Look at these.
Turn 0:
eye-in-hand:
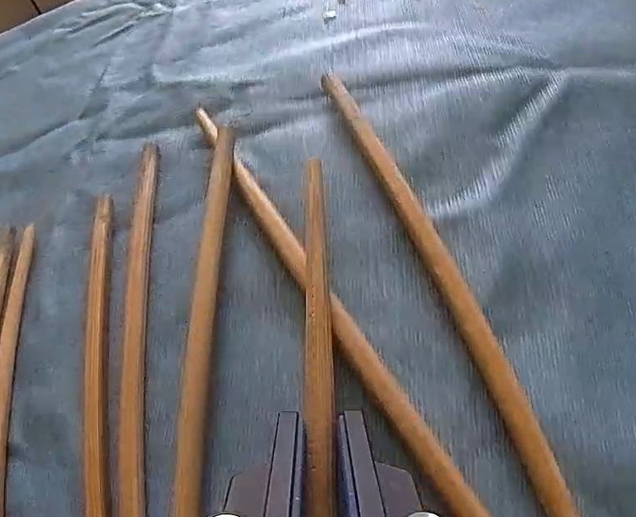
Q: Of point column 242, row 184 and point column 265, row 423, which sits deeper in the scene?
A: Point column 242, row 184.
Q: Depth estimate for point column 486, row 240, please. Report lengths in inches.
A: 6 in.
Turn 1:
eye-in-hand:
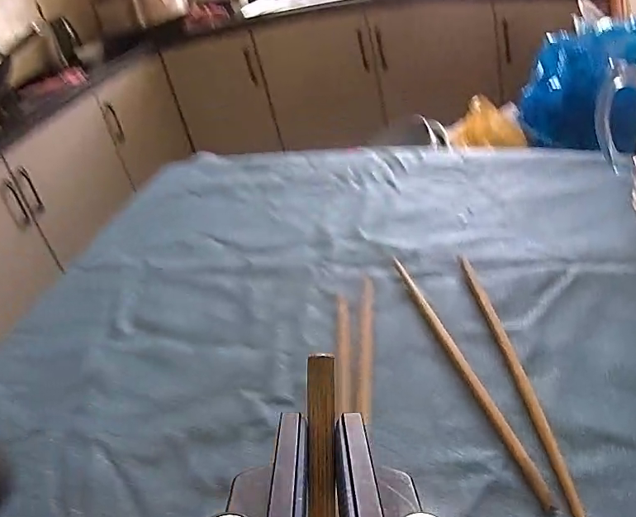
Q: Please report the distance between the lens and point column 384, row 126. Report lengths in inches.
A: 61 in.
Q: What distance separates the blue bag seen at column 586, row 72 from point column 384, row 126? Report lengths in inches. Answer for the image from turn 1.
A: 37 in.
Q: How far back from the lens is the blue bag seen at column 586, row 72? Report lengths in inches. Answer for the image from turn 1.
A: 25 in.
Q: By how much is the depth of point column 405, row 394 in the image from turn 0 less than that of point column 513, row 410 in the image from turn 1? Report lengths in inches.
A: 6 in.
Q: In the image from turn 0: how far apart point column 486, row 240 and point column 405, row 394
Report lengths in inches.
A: 2 in.
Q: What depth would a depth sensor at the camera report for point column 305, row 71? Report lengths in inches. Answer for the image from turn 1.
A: 60 in.
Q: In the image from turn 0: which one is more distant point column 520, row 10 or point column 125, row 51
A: Point column 125, row 51.
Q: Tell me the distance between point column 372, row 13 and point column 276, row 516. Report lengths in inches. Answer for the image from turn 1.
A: 58 in.
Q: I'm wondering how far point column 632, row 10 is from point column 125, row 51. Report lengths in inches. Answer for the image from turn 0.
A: 11 in.
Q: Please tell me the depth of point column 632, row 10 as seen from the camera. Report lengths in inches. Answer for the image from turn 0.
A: 8 in.
